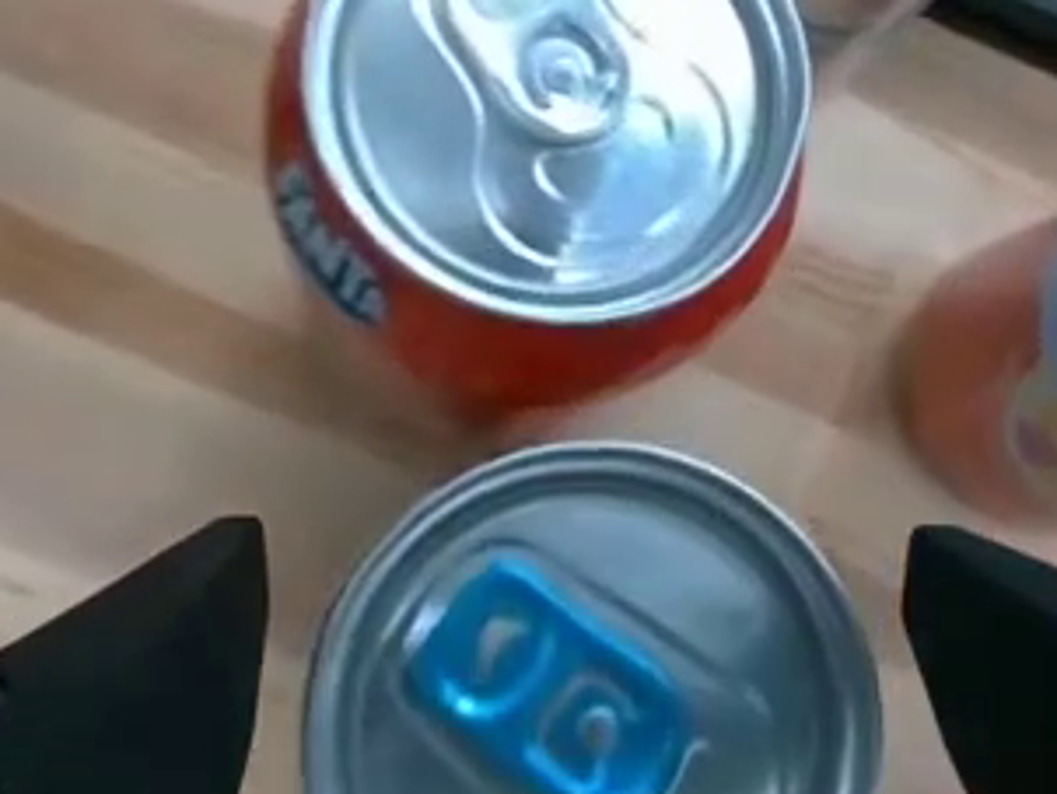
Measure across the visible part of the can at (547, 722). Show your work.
Actual span ≈ 5.2 cm
Edge pixels: (306, 722), (880, 722)
Span in pixels = 880 - 306 = 574 px
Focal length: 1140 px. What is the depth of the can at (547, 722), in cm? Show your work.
Depth = focal length × actual span / span in pixels = 1140 × 5.2 / 574 = 10.3 cm
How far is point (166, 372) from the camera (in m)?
0.231
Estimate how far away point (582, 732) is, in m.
0.098
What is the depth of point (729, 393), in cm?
24.4
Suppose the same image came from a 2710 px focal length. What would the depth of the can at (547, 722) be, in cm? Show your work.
Depth = focal length × actual span / span in pixels = 2710 × 5.2 / 574 = 24.6 cm
